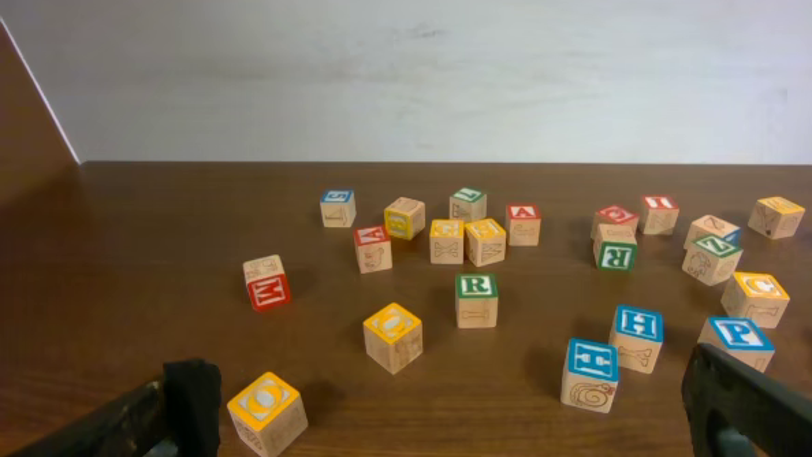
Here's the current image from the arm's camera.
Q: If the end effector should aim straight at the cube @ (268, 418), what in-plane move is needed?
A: Left: 93 mm and down: 132 mm.
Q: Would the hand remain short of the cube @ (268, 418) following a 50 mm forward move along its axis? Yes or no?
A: Yes.
